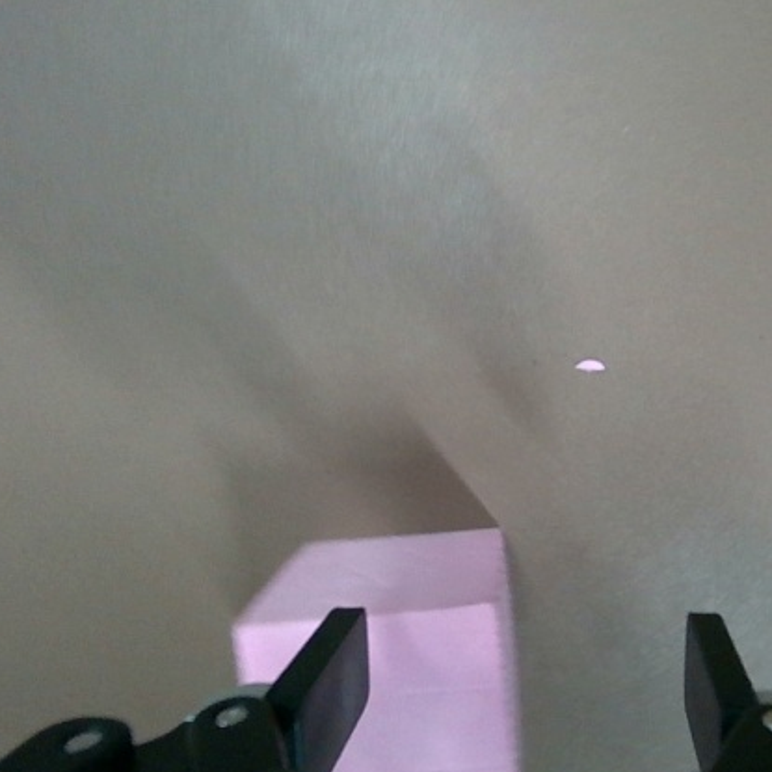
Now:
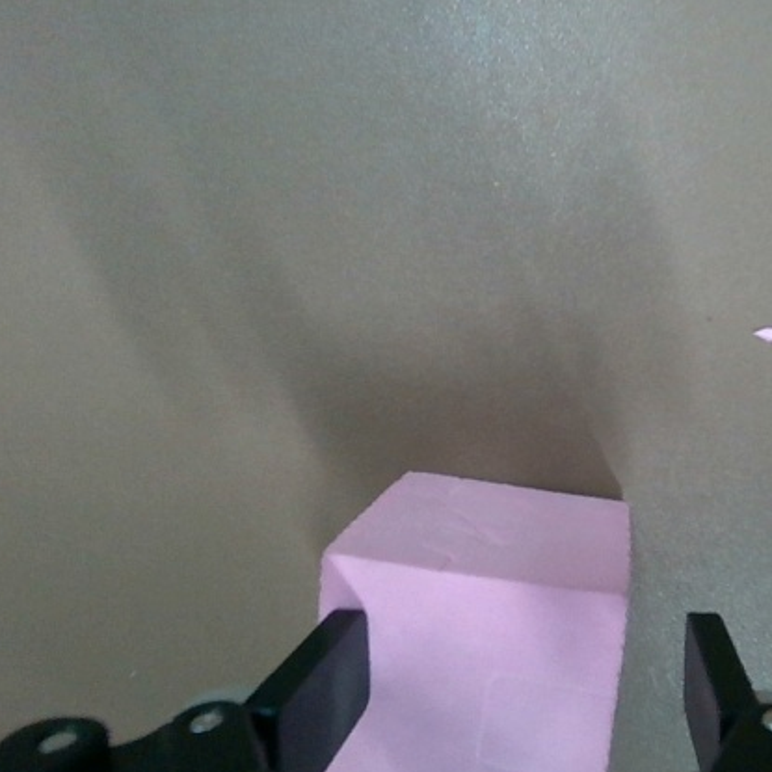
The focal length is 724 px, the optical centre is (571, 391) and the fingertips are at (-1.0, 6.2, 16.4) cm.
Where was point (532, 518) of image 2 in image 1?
[417, 558]
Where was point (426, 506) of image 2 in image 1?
[322, 569]
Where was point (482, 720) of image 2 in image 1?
[399, 732]
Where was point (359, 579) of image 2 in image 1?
[268, 641]
